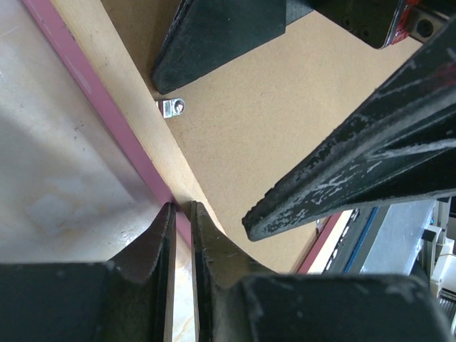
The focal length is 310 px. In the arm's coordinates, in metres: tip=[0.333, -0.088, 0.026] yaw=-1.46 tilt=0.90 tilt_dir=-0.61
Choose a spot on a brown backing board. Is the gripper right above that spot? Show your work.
Brown backing board: pixel (269, 103)
Where the gripper would land: (183, 210)
Gap right in the picture ≈ 0.083 m
Gap up in the picture ≈ 0.049 m
Picture right, in the arm's axes = (cos(yaw), sin(yaw)) = (cos(-1.46), sin(-1.46)) = (0.111, -0.994)
Picture up, in the arm's axes = (-sin(yaw), cos(yaw)) = (0.994, 0.111)
Move = gap right * picture right + gap up * picture up = 0.083 * (0.111, -0.994) + 0.049 * (0.994, 0.111) = (0.058, -0.077) m
New position = tip + move = (0.333, -0.088) + (0.058, -0.077) = (0.391, -0.165) m
Length of the move = sqrt(0.058^2 + (-0.077)^2) = 0.096 m
Lined up (within 0.02 m)? 0.096 >= 0.02, so no
